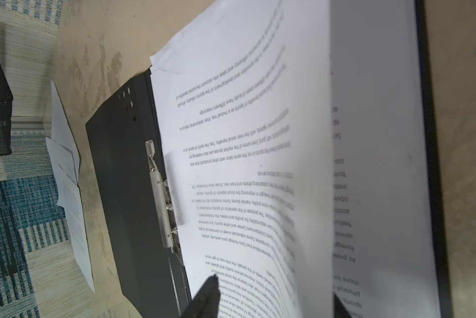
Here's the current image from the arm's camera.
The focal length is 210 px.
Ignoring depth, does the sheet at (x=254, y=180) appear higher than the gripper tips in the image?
Yes.
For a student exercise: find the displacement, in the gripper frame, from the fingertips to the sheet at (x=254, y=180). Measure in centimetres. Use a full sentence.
Seen from the gripper's frame, the fingertips reach the sheet at (x=254, y=180) by moving 0.6 centimetres left, 1.4 centimetres up and 7.1 centimetres forward.
